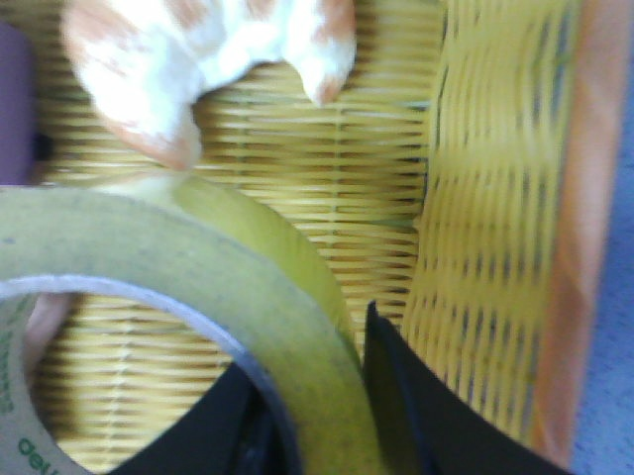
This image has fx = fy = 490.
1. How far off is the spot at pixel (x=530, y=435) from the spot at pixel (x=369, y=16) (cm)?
about 16.0 centimeters
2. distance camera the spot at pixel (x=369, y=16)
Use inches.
about 7.7 inches
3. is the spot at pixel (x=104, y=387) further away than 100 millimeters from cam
yes
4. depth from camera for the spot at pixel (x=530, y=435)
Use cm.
about 14.7 centimeters
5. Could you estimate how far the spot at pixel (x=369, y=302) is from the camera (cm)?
about 19.7 centimeters
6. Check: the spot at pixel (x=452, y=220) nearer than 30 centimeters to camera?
yes
